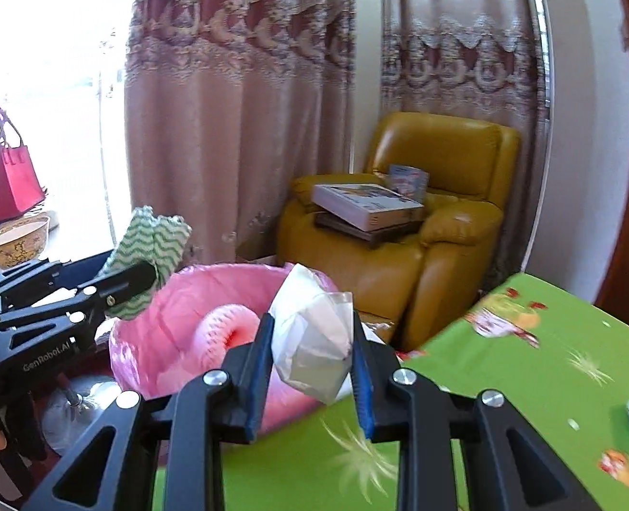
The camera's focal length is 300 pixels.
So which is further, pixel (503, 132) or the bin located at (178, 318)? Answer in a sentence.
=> Of pixel (503, 132) and the bin located at (178, 318), the more remote from the camera is pixel (503, 132).
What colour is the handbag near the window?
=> The handbag is a pinkish red.
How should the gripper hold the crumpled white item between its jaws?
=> A light but steady squeeze should do, since it looks thin and easily crushed.
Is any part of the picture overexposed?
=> Yes, the window area at the upper left is washed out by bright light.
